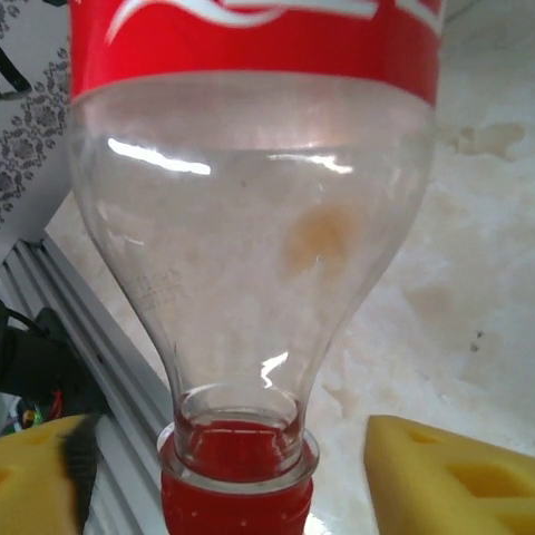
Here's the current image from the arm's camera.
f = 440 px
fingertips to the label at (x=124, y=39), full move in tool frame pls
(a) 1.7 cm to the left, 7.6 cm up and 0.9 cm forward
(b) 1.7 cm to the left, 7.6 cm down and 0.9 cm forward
a
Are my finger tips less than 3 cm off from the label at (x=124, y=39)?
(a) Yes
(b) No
b
